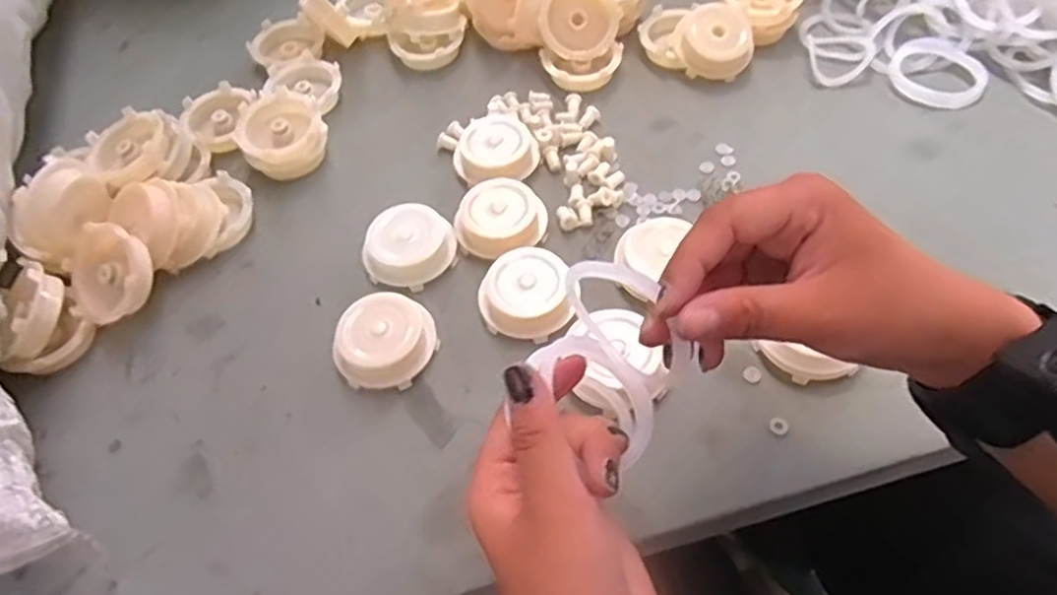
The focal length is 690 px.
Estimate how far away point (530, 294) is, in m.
0.390
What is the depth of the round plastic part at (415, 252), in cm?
42.5
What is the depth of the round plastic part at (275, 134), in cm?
48.2
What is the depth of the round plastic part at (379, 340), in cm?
38.6
